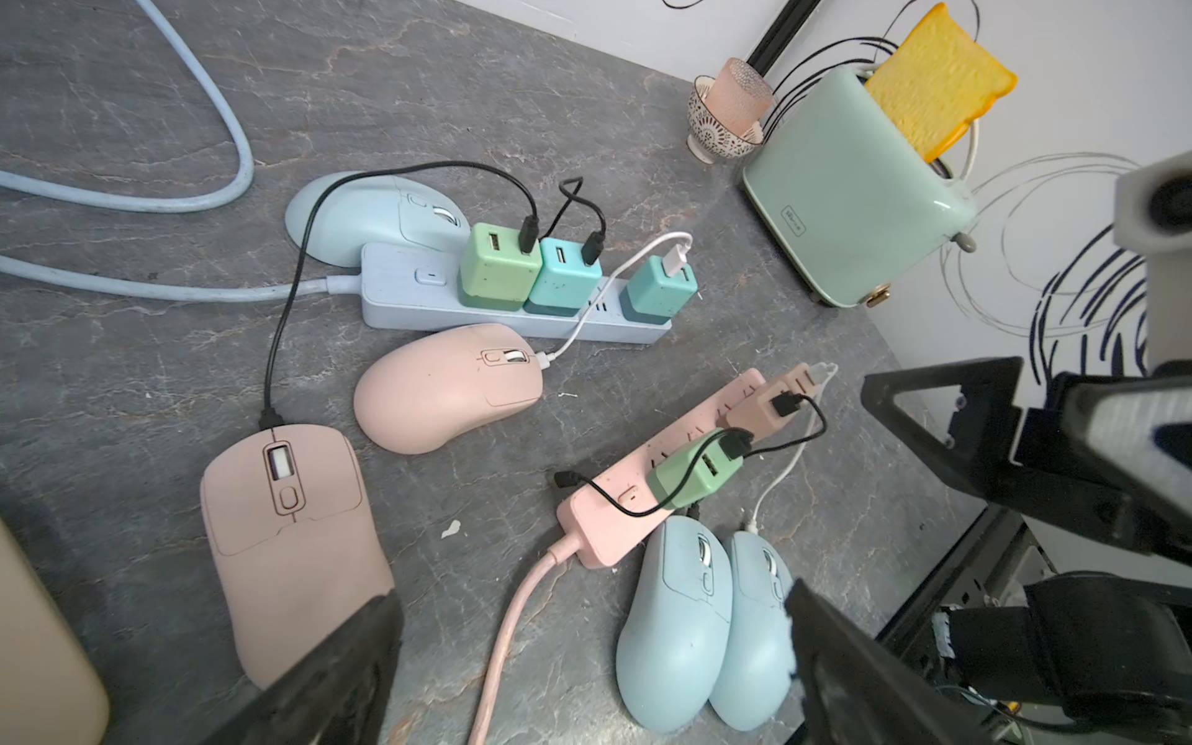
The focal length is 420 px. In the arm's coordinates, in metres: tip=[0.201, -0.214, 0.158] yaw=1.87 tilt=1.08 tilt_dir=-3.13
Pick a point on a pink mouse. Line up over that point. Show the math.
Pink mouse: pixel (289, 547)
Spot straight below the gripper: (447, 629)
Offset right in the picture ≈ -0.074 m
Offset up in the picture ≈ 0.025 m
Picture right, in the arm's axes = (cos(yaw), sin(yaw)) = (cos(1.87), sin(1.87)) = (-0.295, 0.956)
Picture up, in the arm's axes = (-sin(yaw), cos(yaw)) = (-0.956, -0.295)
Move = offset right × picture right + offset up × picture up = -0.074 × (-0.295, 0.956) + 0.025 × (-0.956, -0.295) = (-0.002, -0.078) m
Goal = tip + move = (0.201, -0.214) + (-0.002, -0.078) = (0.199, -0.292) m
Distance to move = √((-0.002)² + (-0.078)²) = 0.078 m
Lined up already (within 0.02 m)? 0.078 ≥ 0.02, so no
